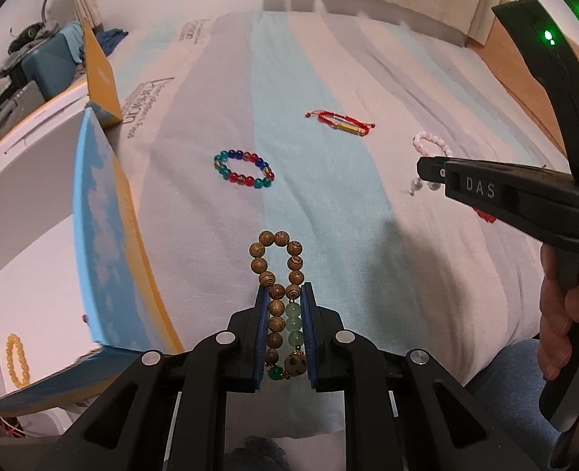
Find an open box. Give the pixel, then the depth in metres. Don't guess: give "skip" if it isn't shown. (101, 228), 0.121 meters
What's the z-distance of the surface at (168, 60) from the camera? 0.501 meters
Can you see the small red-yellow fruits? Nope
